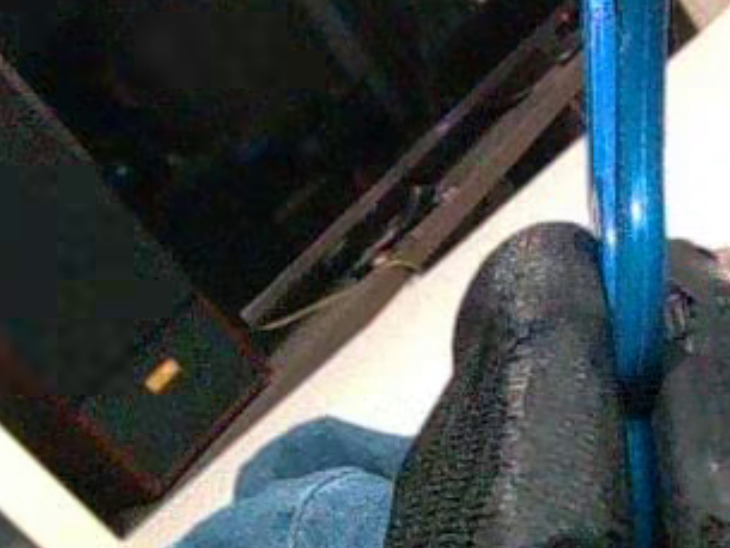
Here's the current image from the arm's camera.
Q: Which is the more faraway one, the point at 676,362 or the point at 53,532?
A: The point at 53,532
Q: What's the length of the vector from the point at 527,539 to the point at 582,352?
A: 1.7 cm
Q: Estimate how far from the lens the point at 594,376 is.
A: 6.9 cm
